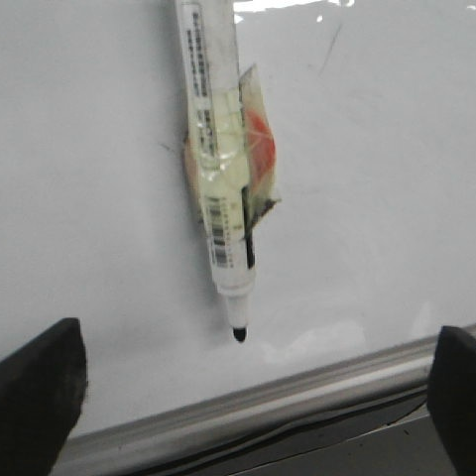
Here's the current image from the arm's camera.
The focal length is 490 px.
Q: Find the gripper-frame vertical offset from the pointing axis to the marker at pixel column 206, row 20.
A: Go 3.0 inches up.
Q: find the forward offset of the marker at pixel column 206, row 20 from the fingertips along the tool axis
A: 1.5 inches forward.
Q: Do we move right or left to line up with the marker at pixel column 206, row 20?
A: Left for the marker at pixel column 206, row 20.
